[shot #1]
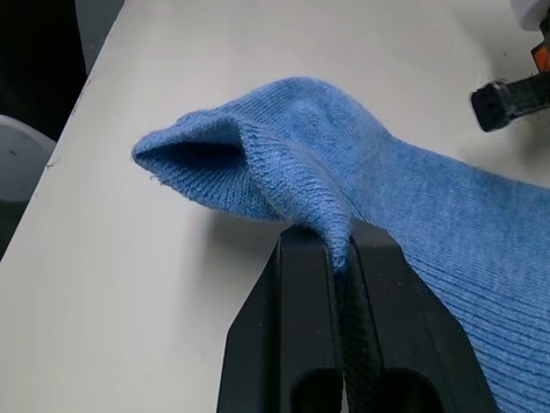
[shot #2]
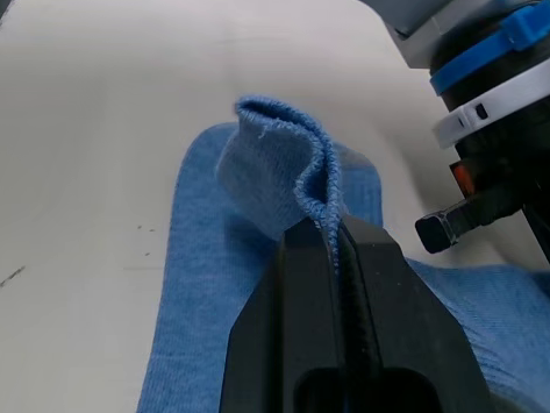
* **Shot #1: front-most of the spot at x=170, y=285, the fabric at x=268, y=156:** the fabric at x=268, y=156
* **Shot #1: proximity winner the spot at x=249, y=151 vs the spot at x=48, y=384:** the spot at x=249, y=151
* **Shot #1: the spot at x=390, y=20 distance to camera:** 195 mm
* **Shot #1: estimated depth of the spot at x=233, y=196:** 116 mm
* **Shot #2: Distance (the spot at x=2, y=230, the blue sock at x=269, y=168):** 105 mm
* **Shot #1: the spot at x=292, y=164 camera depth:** 93 mm
